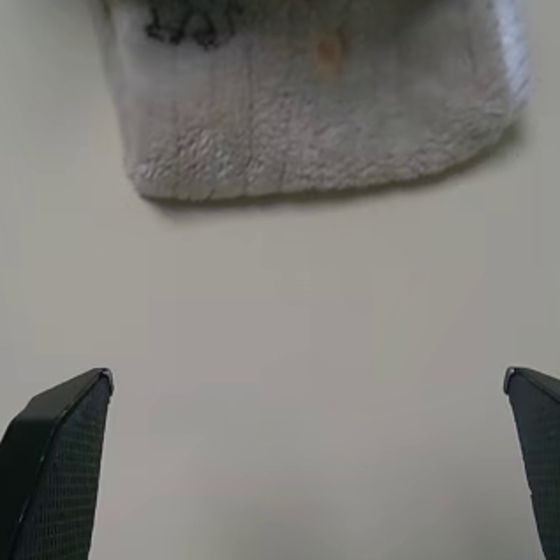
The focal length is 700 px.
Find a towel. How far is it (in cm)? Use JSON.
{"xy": [282, 62], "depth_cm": 26.5}
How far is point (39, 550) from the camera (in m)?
0.09
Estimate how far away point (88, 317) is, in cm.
26.5
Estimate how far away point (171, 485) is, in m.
0.25
